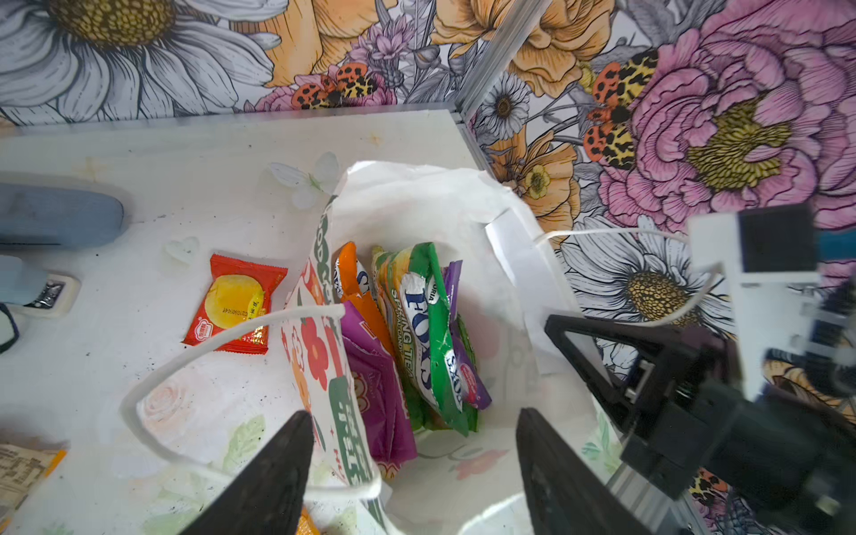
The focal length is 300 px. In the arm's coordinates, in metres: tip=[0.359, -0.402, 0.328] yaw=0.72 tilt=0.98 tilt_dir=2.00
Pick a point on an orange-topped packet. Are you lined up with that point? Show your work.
Orange-topped packet: at (355, 282)
Where the gripper would land, going straight down: (310, 420)
Gap right in the picture ≈ 0.004 m
Gap up in the picture ≈ 0.097 m
Picture right, in the arm's axes = (cos(yaw), sin(yaw)) = (cos(0.72), sin(0.72)) = (0.752, 0.659)
Picture up, in the arm's axes = (-sin(yaw), cos(yaw)) = (-0.659, 0.752)
Move = gap right × picture right + gap up × picture up = 0.004 × (0.752, 0.659) + 0.097 × (-0.659, 0.752) = (-0.061, 0.076) m
Target = tip + move = (0.359, -0.402) + (-0.061, 0.076) = (0.298, -0.326) m
Length of the move = √((-0.061)² + 0.076²) = 0.097 m
Lined up (within 0.02 m)? 0.097 ≥ 0.02, so no
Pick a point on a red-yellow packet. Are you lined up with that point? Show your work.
Red-yellow packet: at (236, 310)
Where the gripper would land, going straight down: (310, 420)
Gap right in the picture ≈ -0.098 m
Gap up in the picture ≈ 0.107 m
Picture right, in the arm's axes = (cos(yaw), sin(yaw)) = (cos(0.72), sin(0.72)) = (0.752, 0.659)
Picture up, in the arm's axes = (-sin(yaw), cos(yaw)) = (-0.659, 0.752)
Move = gap right × picture right + gap up × picture up = -0.098 × (0.752, 0.659) + 0.107 × (-0.659, 0.752) = (-0.144, 0.016) m
Target = tip + move = (0.359, -0.402) + (-0.144, 0.016) = (0.215, -0.386) m
Length of the move = √((-0.144)² + 0.016²) = 0.145 m
Lined up (within 0.02 m)? 0.145 ≥ 0.02, so no
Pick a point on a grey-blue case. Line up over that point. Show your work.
Grey-blue case: at (60, 217)
Where the gripper would land, going straight down: (310, 420)
Gap right in the picture ≈ -0.268 m
Gap up in the picture ≈ 0.172 m
Picture right, in the arm's axes = (cos(yaw), sin(yaw)) = (cos(0.72), sin(0.72)) = (0.752, 0.659)
Picture up, in the arm's axes = (-sin(yaw), cos(yaw)) = (-0.659, 0.752)
Move = gap right × picture right + gap up × picture up = -0.268 × (0.752, 0.659) + 0.172 × (-0.659, 0.752) = (-0.315, -0.047) m
Target = tip + move = (0.359, -0.402) + (-0.315, -0.047) = (0.044, -0.449) m
Length of the move = √((-0.315)² + (-0.047)²) = 0.318 m
Lined up before moving (within 0.02 m)? 0.318 ≥ 0.02, so no
